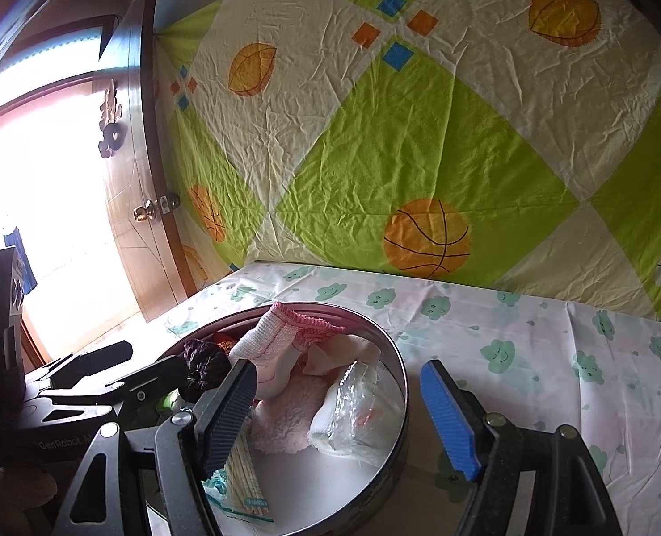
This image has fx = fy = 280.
| depth reading for point (362, 352) | 0.222 m. |
| point (512, 130) range from camera | 0.269 m. |
| point (512, 130) to point (182, 327) dist | 0.607 m. |
